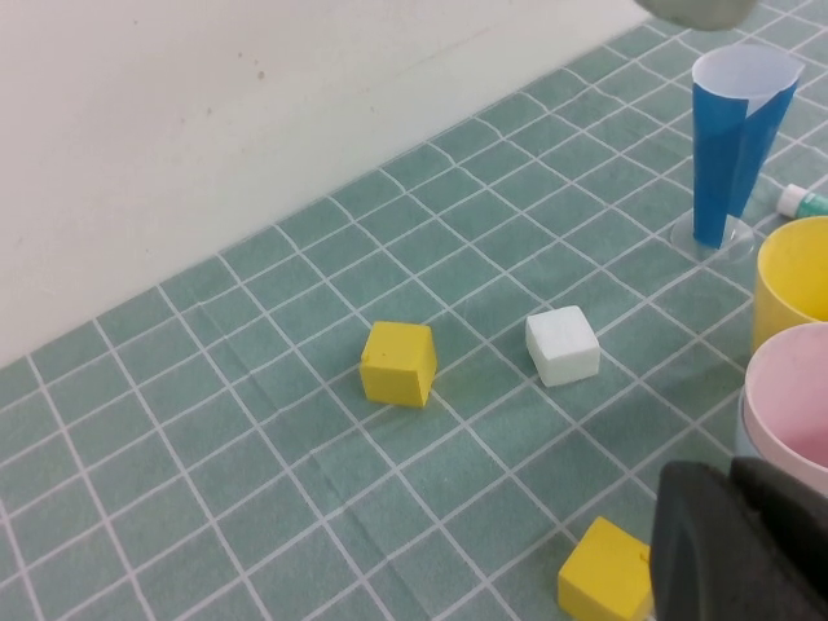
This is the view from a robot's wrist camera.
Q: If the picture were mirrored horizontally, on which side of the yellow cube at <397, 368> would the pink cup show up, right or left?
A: left
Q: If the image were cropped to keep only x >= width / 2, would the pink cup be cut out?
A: no
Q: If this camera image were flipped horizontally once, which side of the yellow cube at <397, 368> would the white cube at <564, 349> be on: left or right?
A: left
